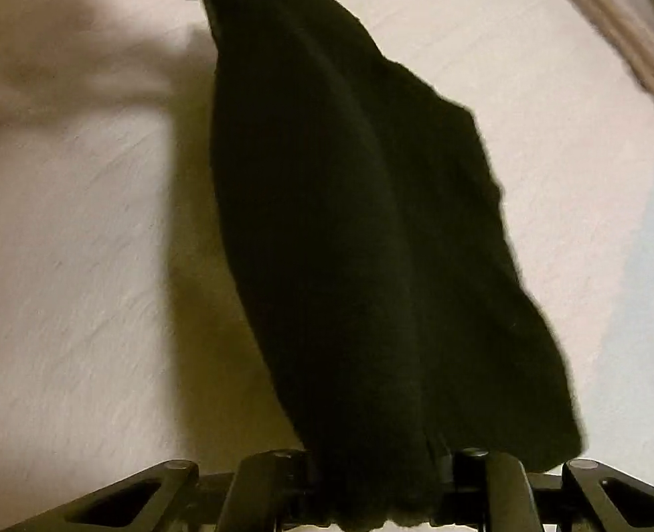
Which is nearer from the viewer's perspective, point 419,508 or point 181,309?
point 419,508

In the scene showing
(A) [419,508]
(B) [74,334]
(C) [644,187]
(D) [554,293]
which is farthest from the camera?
(C) [644,187]

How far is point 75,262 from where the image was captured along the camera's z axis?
0.770 feet

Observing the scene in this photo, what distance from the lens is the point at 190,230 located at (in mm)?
262

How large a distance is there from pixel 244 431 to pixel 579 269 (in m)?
0.292

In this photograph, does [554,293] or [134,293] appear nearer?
[134,293]

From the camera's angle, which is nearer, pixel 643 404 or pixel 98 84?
pixel 98 84

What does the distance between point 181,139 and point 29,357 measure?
0.487 feet

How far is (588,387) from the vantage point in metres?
0.333

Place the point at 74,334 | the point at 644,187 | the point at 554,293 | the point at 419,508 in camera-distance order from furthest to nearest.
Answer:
the point at 644,187, the point at 554,293, the point at 74,334, the point at 419,508

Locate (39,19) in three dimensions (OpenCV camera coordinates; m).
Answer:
(-0.200, -0.172, 0.264)

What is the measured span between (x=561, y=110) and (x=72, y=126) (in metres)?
0.420

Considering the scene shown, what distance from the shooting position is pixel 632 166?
45.2cm

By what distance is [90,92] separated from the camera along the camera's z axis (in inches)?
10.36

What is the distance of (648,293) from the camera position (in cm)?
39.8

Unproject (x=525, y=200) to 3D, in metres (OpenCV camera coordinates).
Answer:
(0.156, -0.054, 0.366)

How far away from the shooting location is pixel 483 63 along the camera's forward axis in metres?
0.402

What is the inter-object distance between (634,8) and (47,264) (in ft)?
2.363

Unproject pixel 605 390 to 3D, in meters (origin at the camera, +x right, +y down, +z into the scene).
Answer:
(0.222, 0.097, 0.340)

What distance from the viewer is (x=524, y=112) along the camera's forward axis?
40.2 centimetres

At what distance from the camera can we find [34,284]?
0.732 ft

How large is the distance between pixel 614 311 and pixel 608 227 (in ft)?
0.269

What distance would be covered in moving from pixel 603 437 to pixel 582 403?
0.122ft
